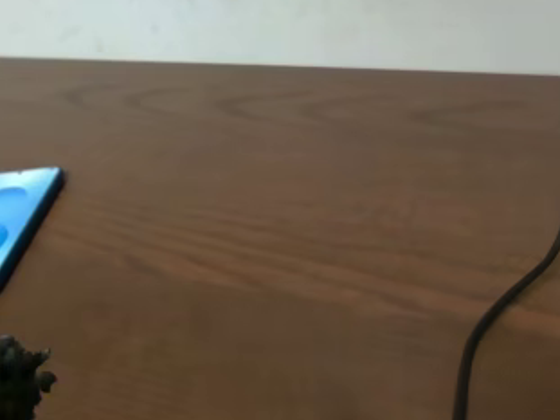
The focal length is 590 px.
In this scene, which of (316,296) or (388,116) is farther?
(388,116)

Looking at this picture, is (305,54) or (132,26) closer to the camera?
(305,54)

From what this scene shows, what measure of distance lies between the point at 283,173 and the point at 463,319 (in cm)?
19.9

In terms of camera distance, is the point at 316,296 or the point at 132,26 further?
the point at 132,26

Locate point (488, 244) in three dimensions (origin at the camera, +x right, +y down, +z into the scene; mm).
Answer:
(133, 22, 368)

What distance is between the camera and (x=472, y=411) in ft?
0.90

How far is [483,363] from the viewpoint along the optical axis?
0.29m

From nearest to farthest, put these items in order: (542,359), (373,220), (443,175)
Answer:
1. (542,359)
2. (373,220)
3. (443,175)

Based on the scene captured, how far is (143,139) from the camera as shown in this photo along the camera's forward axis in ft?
1.80

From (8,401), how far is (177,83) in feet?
1.94

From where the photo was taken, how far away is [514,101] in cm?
52.0

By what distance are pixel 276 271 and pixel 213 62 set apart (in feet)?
1.28

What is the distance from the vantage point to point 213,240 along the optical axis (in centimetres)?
40.8

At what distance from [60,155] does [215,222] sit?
0.660 ft

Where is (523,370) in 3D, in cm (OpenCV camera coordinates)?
(12.1, 7.9, 28.8)

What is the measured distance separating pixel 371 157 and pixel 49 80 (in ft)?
1.46

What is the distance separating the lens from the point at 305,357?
12.38 inches

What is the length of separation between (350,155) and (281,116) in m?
0.10

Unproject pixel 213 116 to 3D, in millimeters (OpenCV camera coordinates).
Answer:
(-64, -92, 571)

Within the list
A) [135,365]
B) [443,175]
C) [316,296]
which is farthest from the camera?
[443,175]

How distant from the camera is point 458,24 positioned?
56.1 centimetres

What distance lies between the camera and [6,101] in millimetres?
666

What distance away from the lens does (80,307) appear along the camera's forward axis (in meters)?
0.37
